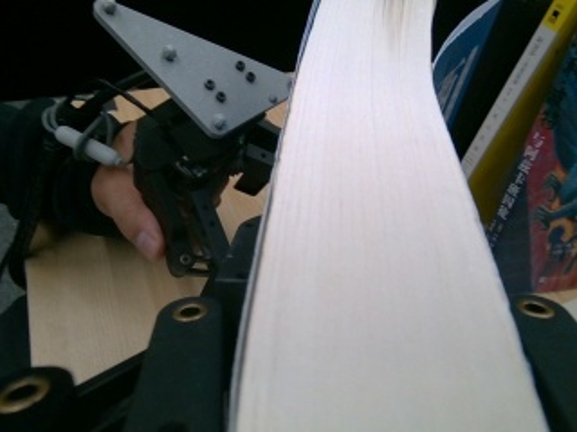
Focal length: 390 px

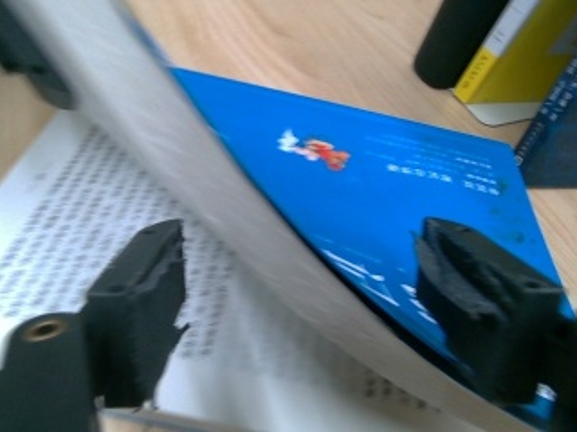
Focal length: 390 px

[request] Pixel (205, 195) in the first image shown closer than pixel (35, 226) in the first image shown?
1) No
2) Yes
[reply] 2
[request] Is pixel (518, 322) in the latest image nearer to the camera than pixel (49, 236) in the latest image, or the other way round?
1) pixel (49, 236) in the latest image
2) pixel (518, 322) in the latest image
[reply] 2
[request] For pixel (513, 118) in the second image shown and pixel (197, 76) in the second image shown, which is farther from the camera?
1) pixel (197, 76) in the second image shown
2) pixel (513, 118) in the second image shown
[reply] 2
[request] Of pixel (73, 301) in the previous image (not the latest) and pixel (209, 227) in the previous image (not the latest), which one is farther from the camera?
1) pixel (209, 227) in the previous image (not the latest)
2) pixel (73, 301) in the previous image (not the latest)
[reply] 2
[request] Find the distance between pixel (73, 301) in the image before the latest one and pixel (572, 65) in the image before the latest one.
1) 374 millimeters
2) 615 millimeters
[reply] 1
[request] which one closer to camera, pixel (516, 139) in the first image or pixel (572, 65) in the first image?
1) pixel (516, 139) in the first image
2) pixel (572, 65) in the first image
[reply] 2
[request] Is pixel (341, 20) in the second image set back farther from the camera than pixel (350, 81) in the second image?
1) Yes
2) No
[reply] 1
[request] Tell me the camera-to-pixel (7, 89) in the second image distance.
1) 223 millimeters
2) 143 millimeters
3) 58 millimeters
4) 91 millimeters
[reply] 1
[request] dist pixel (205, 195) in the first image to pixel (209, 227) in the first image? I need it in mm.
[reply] 19 millimeters
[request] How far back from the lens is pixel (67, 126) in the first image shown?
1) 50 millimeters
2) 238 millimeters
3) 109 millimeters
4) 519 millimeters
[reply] 2
